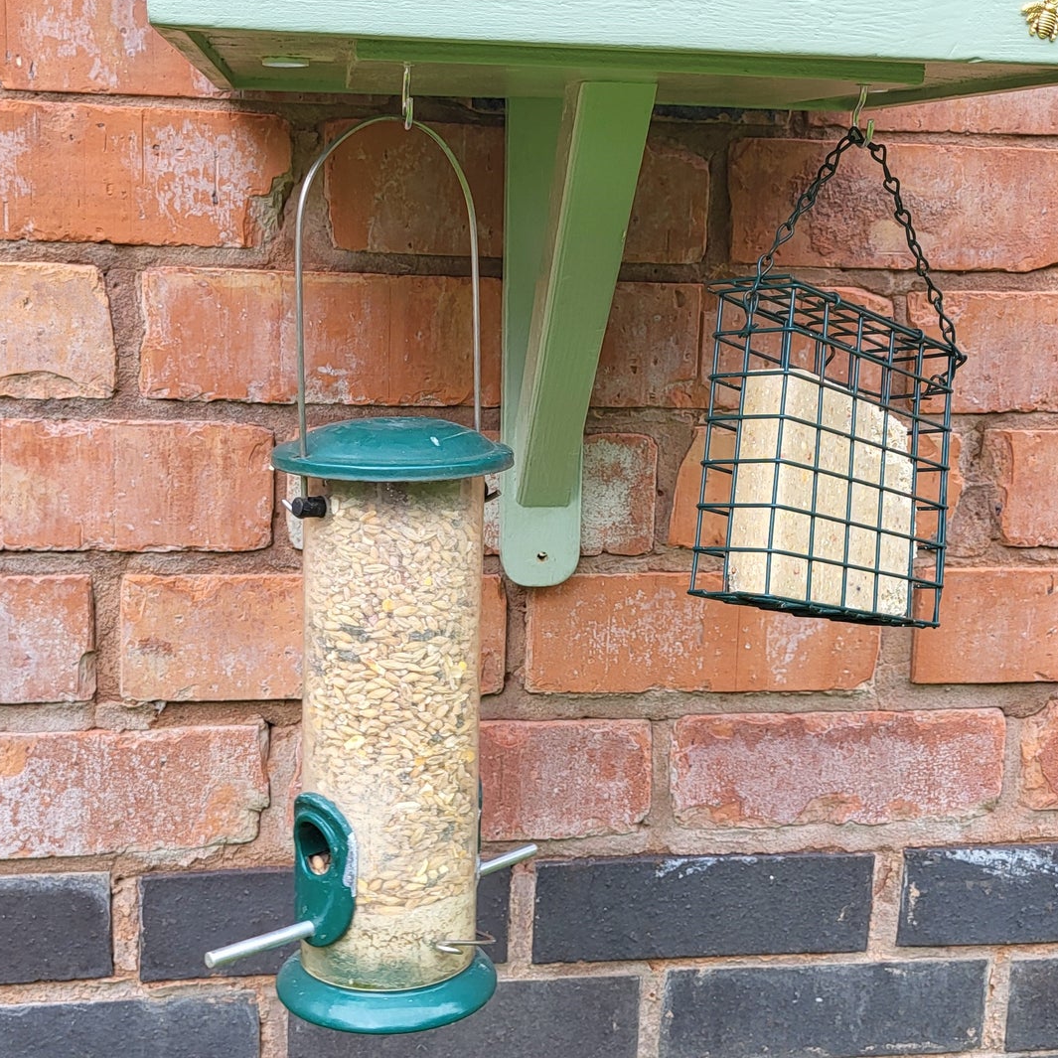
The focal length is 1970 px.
Which has the larger depth value, the dark grey brick at (250, 913) or the green feeder lid? -> The dark grey brick
In the real world, how wide is the transparent feeder tube? -> 3.3 inches
Judging true size rather than image size, which is larger, the dark grey brick at (250, 913) or the transparent feeder tube? -> The transparent feeder tube
The brick at (237, 636) — how long is it? -> 8.4 inches
How long is the green feeder lid? -> 4.4 inches
